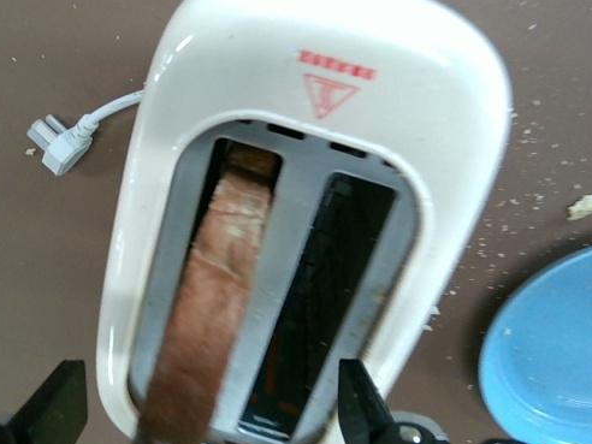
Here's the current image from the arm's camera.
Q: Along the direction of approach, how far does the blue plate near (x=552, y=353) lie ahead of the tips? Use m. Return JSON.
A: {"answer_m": 0.179}
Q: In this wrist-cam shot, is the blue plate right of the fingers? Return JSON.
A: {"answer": true}
